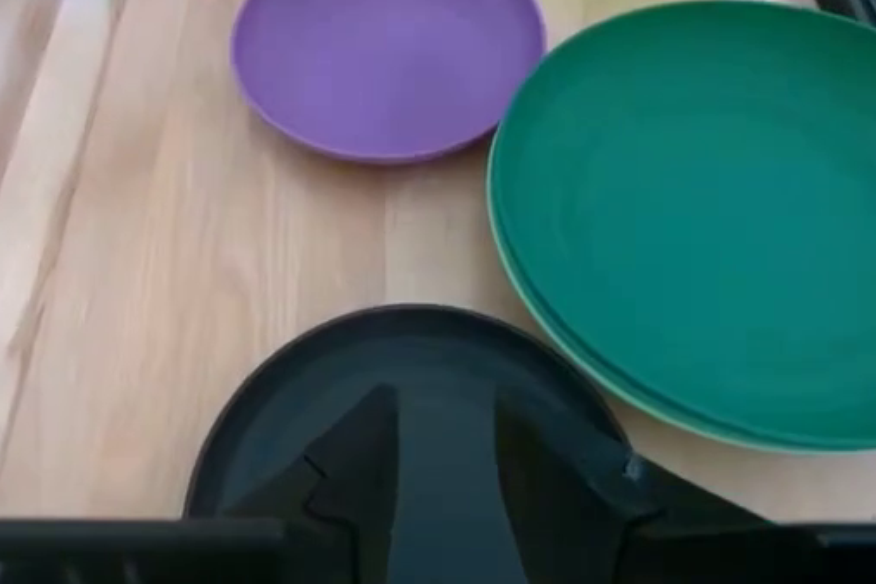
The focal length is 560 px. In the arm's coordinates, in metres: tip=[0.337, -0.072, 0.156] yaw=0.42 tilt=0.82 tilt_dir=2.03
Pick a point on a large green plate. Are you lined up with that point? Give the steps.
Large green plate: at (716, 184)
Where the gripper would land if lowered straight down: (423, 504)
Error right in the picture ≈ 0.164 m
Error up in the picture ≈ 0.164 m
Picture right, in the arm's axes = (cos(yaw), sin(yaw)) = (cos(0.42), sin(0.42)) = (0.913, 0.408)
Picture up, in the arm's axes = (-sin(yaw), cos(yaw)) = (-0.408, 0.913)
Move = error right × picture right + error up × picture up = 0.164 × (0.913, 0.408) + 0.164 × (-0.408, 0.913) = (0.083, 0.217) m
New position = tip + move = (0.337, -0.072) + (0.083, 0.217) = (0.420, 0.145) m
Length of the move = √(0.083² + 0.217²) = 0.232 m
Lined up (within 0.02 m)? 0.232 ≥ 0.02, so no
